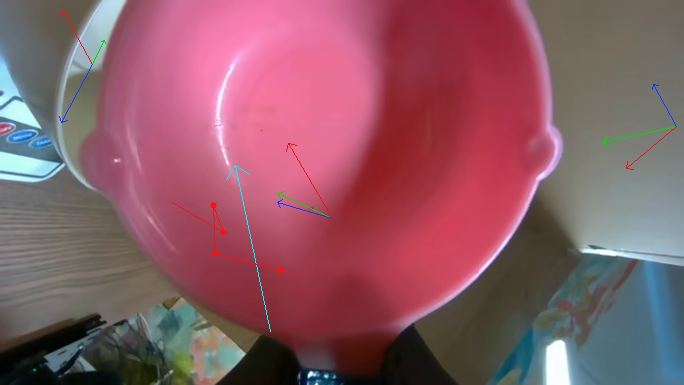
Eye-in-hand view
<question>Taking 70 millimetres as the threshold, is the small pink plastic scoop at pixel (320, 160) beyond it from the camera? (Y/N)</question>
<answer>Y</answer>
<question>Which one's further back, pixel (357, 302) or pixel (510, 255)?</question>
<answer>Pixel (510, 255) is further.</answer>
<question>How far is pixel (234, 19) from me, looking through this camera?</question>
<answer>The camera is 78 millimetres from pixel (234, 19).</answer>
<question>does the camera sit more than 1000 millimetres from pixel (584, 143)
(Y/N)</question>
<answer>N</answer>
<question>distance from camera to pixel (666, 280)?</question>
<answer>Depth: 2118 millimetres.</answer>
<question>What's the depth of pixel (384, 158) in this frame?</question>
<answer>Depth: 91 millimetres.</answer>
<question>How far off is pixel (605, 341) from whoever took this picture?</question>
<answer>1996 millimetres or so.</answer>
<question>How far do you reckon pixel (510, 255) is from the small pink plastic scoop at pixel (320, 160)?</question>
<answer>Estimated: 886 millimetres.</answer>
